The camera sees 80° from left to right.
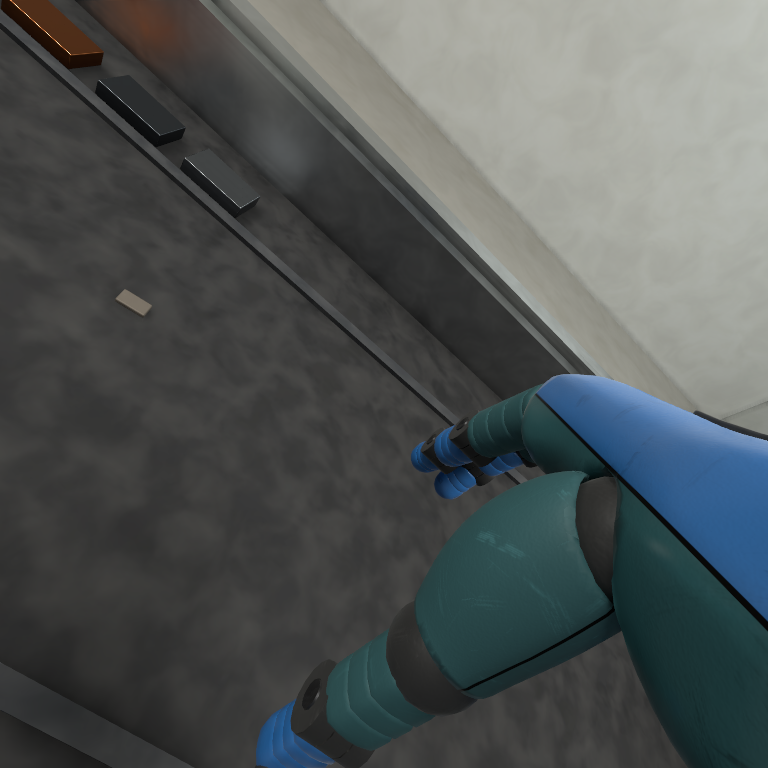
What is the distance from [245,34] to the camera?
68.1 cm

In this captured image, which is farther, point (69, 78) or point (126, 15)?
point (126, 15)

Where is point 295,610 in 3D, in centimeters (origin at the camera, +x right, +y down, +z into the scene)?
(-8.9, 22.8, 46.0)

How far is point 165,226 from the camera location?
59.4cm

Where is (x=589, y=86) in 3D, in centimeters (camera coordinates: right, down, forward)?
(170.4, -246.7, 378.6)

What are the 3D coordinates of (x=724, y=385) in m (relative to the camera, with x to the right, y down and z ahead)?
(3.731, 0.016, 5.002)

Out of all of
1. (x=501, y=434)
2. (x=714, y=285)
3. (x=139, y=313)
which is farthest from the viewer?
(x=714, y=285)

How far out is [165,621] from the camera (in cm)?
38.7

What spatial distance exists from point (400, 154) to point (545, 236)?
192.7 centimetres

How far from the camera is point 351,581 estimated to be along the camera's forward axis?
514 millimetres

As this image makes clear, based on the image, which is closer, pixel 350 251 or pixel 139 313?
pixel 139 313

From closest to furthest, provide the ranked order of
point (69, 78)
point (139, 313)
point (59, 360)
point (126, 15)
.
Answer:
point (59, 360), point (139, 313), point (69, 78), point (126, 15)

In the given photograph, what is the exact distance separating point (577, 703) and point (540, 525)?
2.443 ft

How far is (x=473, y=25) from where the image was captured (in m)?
3.772

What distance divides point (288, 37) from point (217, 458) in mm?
3735

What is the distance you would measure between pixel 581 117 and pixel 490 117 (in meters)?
0.773

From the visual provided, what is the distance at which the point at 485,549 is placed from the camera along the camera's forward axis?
0.273 feet

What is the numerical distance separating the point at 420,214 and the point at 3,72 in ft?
1.868

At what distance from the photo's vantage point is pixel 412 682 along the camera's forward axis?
9.0 cm

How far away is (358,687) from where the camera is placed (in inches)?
3.91

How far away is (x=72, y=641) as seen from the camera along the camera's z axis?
34.5 cm

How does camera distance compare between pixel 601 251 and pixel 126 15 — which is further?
pixel 601 251

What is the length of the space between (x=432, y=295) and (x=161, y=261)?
0.443 meters
